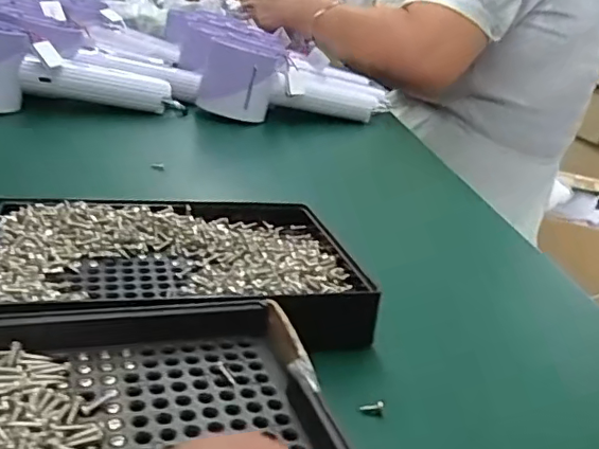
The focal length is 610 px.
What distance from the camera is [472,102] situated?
79.9cm

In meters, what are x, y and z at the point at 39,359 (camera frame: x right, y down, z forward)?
(-0.072, 0.038, 0.169)

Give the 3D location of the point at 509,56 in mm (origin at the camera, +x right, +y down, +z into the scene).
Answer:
(264, -211, 770)

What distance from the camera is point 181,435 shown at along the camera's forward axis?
0.153m

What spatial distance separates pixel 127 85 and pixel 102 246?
29.6 cm

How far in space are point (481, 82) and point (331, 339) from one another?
2.110 ft

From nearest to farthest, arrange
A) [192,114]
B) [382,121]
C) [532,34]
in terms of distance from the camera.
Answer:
[192,114] → [382,121] → [532,34]

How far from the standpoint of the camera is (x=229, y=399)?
169 mm

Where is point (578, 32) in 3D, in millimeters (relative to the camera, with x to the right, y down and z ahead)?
(355, -245, 780)

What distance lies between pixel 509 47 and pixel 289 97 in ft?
1.193

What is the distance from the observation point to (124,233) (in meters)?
0.245

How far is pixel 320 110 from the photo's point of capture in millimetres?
568

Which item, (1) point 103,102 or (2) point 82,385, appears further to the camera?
(1) point 103,102

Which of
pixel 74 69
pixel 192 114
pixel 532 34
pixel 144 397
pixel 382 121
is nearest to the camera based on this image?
pixel 144 397

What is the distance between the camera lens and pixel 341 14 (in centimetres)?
74.3

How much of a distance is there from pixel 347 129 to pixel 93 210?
370 millimetres

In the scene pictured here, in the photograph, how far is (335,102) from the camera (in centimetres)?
56.7

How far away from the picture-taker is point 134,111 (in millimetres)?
508

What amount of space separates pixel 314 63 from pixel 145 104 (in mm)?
182

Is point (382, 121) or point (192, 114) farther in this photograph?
point (382, 121)

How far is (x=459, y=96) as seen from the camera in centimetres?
79.3

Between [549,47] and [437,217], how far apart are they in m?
0.304

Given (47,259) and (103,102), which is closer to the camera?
(47,259)
